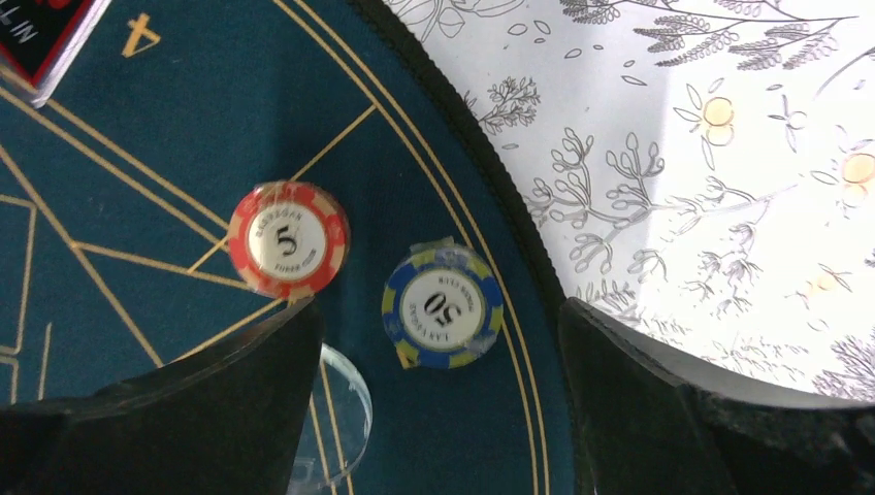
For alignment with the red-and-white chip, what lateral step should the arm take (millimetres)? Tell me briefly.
Something like 50 millimetres to the left.
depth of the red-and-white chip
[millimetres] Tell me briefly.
Roughly 150 millimetres.
